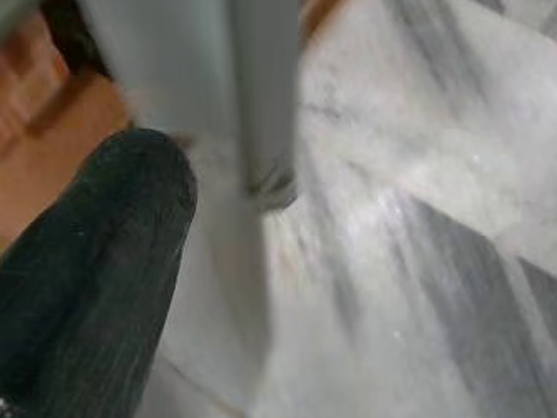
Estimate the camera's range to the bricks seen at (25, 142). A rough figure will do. 77 centimetres
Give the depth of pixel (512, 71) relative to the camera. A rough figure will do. 88 centimetres
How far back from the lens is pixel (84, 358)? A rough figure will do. 7 centimetres
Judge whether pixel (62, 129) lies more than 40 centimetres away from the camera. yes
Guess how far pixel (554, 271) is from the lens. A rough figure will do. 78 centimetres
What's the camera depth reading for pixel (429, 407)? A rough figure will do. 73 centimetres
